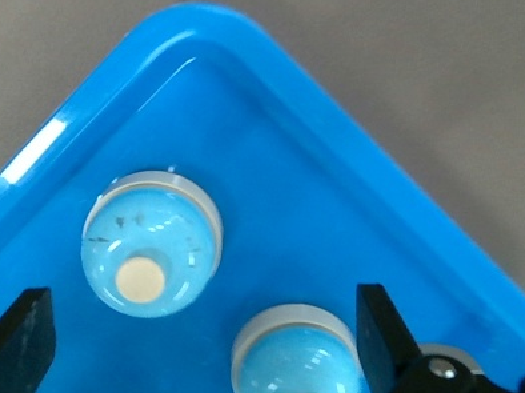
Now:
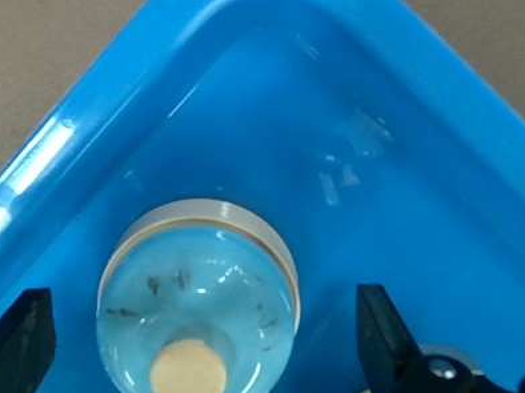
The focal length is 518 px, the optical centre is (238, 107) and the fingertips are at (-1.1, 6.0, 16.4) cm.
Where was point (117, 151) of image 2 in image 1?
[100, 135]
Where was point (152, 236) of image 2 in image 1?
[121, 193]
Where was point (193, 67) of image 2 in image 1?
[152, 82]
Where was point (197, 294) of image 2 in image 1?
[148, 230]
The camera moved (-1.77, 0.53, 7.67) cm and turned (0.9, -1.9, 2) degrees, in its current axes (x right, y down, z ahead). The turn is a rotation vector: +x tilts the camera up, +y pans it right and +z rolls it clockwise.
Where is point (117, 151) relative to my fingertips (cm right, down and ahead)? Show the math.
Match in image 1: (100, 135)
Lens distortion: small
Corrected for the turn = (100, 135) rotated by (-0.9, 1.9, -2) degrees = (119, 147)
Parallax in y = 147 - 151 = -4 px, too small to triangulate
Depth by eye: about 15.6 cm
Right of the camera = (x - centre x) * depth / focal length = (117 - 238) * 15.6 / 518 = -3.6 cm
Down from the camera = (y - centre y) * depth / focal length = (151 - 107) * 15.6 / 518 = 1.3 cm
From the fingertips = (right, down, depth) - fingertips = (-3.6, 1.3, 15.6) - (-1.1, 6.0, 16.4) = (-2.5, -4.7, -0.8) cm
Between the fingers? no
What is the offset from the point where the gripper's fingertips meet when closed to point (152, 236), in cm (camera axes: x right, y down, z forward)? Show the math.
Match in image 1: (121, 193)
Lens distortion: small
Corrected for the turn = (121, 193) rotated by (-0.9, 1.9, -2) degrees = (142, 204)
Parallax in y = 204 - 236 = -32 px
Pixels from centre = 204 - 107 = 97 px
Depth = (focal length * move down - pixels from centre * move ahead) / parallax = (518 * 0.53 - 97 * 7.67) / (-32) = (274.54 - 743.99) / (-32) = -469.45 / (-32) = 14.7 cm
Right of the camera = (x - centre x) * depth / focal length = (152 - 238) * 14.7 / 518 = -2.4 cm
Down from the camera = (y - centre y) * depth / focal length = (236 - 107) * 14.7 / 518 = 3.7 cm
From the fingertips = (right, down, depth) - fingertips = (-2.4, 3.7, 14.7) - (-1.1, 6.0, 16.4) = (-1.3, -2.3, -1.7) cm
Between the fingers? no
